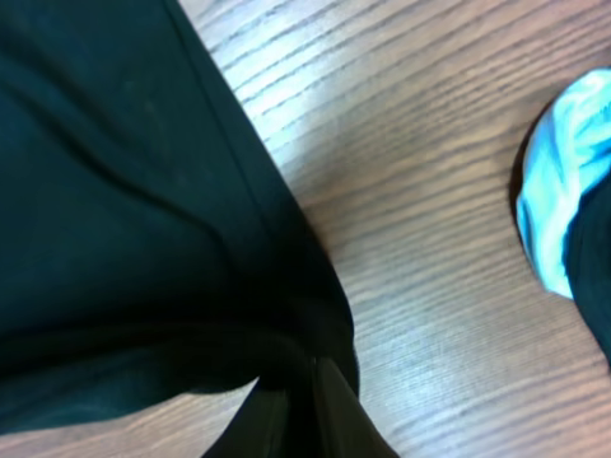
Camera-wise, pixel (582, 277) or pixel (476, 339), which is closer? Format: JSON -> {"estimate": "pixel (582, 277)"}
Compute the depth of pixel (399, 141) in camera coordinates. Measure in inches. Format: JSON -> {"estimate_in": 8.9}
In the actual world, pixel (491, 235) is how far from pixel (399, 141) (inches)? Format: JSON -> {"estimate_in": 3.1}
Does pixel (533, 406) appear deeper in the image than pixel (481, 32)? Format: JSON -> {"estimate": true}
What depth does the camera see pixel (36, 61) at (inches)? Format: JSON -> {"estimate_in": 8.4}
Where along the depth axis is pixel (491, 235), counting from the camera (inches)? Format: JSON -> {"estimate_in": 9.4}
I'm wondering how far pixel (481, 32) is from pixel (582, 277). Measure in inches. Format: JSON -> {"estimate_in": 5.4}
